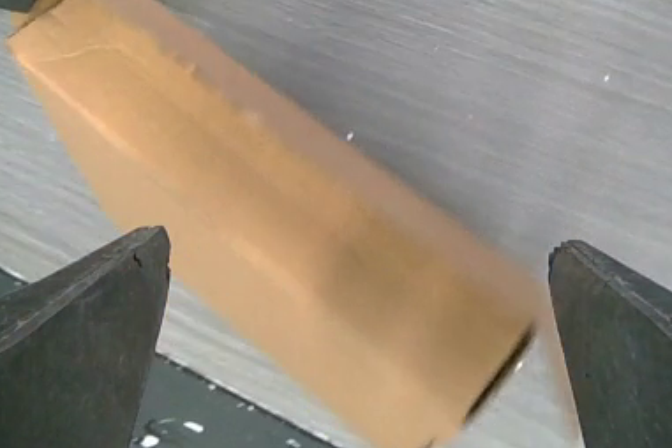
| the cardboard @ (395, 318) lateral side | Right |
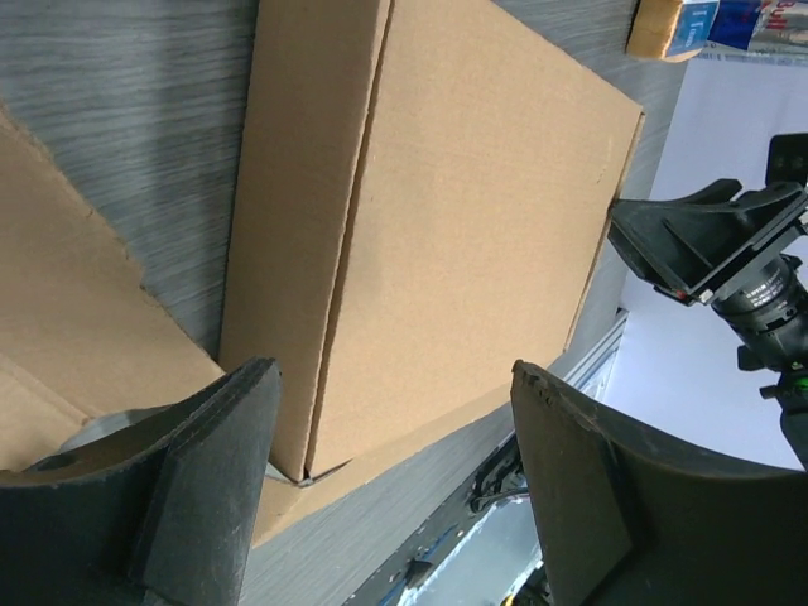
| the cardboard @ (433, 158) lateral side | Right |
